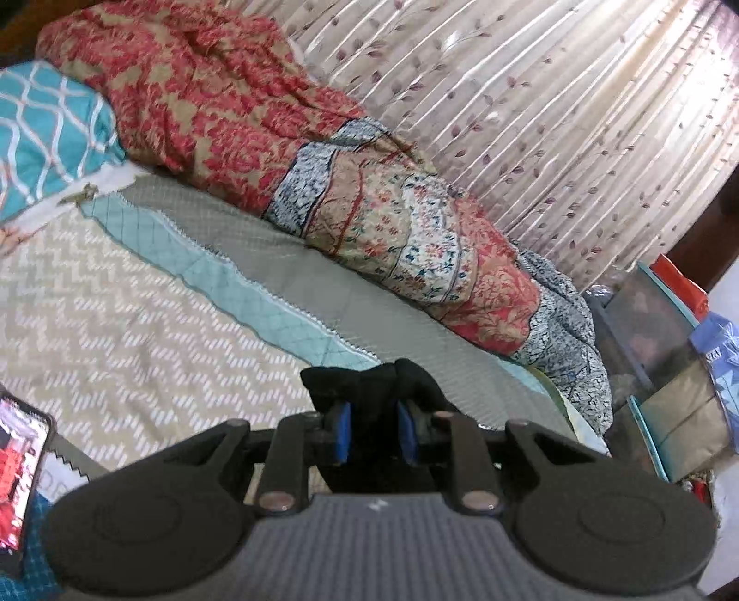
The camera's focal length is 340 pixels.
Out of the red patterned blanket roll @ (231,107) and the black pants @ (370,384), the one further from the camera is the red patterned blanket roll.
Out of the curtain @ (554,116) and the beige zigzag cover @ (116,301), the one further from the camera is the curtain.
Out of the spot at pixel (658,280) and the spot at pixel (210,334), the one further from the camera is the spot at pixel (658,280).
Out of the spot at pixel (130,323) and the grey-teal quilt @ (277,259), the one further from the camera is the grey-teal quilt @ (277,259).
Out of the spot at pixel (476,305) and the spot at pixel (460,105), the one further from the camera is the spot at pixel (460,105).
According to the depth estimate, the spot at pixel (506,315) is 28.5 inches from the camera.
